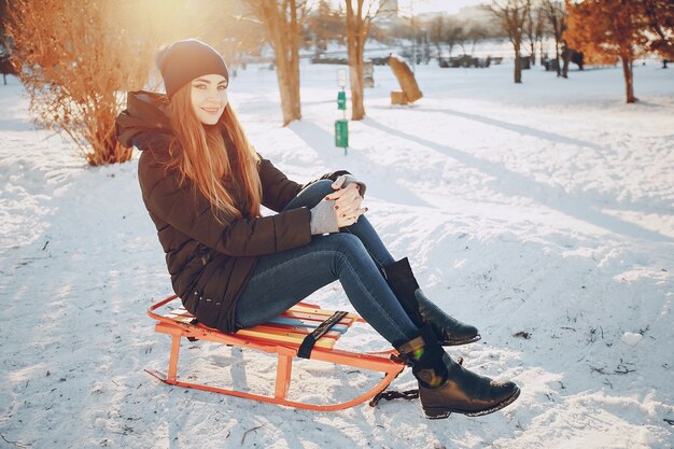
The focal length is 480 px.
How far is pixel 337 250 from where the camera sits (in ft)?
7.73

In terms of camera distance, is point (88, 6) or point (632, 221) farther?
point (88, 6)

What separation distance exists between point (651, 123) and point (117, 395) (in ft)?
40.1

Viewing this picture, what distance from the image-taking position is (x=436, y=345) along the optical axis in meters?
2.25

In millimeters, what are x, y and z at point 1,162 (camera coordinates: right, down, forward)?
(-5631, -1048, 8141)

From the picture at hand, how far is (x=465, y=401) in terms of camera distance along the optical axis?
87.5 inches

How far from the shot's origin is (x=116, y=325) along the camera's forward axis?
140 inches

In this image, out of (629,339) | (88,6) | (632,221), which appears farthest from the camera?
(88,6)

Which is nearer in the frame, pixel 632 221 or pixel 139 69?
pixel 632 221

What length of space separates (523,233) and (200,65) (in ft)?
10.8

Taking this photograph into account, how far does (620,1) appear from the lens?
14398 millimetres

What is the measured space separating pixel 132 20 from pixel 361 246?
800 cm

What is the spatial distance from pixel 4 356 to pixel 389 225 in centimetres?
342

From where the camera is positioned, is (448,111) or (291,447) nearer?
(291,447)

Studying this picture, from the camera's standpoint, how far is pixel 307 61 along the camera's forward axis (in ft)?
180

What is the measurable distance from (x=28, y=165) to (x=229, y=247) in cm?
738

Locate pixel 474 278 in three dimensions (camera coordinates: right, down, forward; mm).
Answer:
(1134, 445, 4004)

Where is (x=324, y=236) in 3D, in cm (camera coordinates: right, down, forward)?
(-6, 6, 244)

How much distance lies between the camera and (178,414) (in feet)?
8.37

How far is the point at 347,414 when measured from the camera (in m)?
2.56

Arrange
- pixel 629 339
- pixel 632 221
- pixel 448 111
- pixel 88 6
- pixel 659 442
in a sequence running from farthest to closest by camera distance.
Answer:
pixel 448 111 > pixel 88 6 > pixel 632 221 > pixel 629 339 > pixel 659 442

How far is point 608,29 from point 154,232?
1556cm

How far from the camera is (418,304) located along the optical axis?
2467mm
